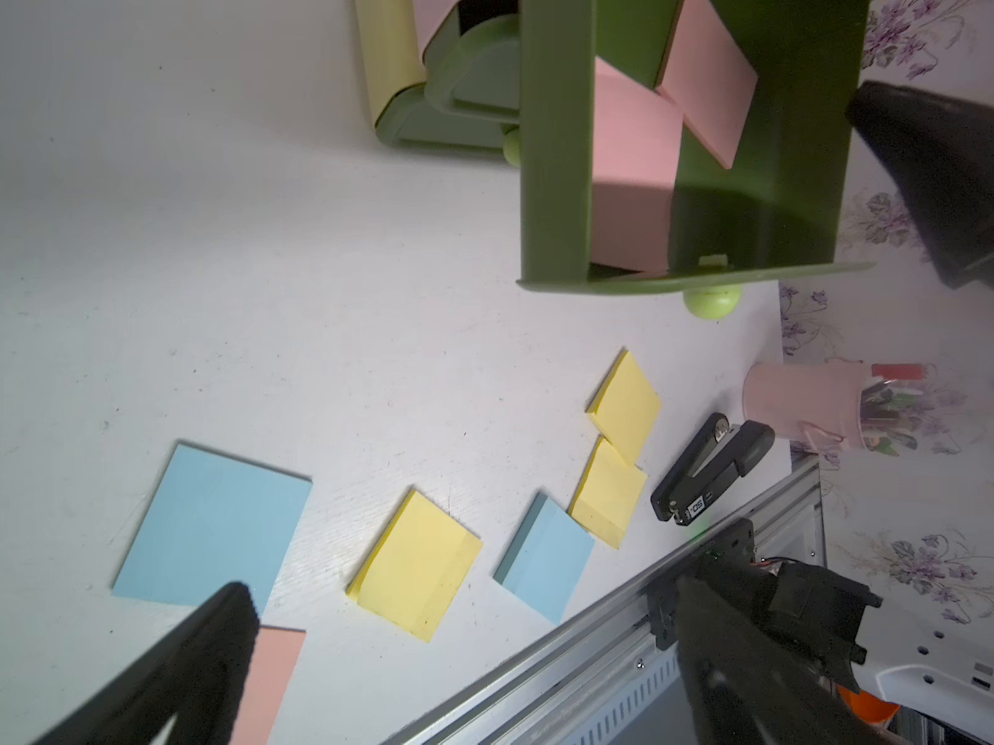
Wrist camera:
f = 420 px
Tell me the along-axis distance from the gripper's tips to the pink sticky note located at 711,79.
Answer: 19.1 cm
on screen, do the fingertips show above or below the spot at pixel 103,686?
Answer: above
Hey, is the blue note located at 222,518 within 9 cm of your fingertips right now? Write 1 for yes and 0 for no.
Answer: 0
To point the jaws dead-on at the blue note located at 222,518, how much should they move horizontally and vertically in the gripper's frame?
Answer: left: 14.4 cm; down: 9.2 cm
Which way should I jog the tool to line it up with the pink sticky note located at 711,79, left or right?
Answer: right
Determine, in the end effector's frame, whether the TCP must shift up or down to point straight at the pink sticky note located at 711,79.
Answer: up
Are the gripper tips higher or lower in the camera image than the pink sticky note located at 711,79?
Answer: lower
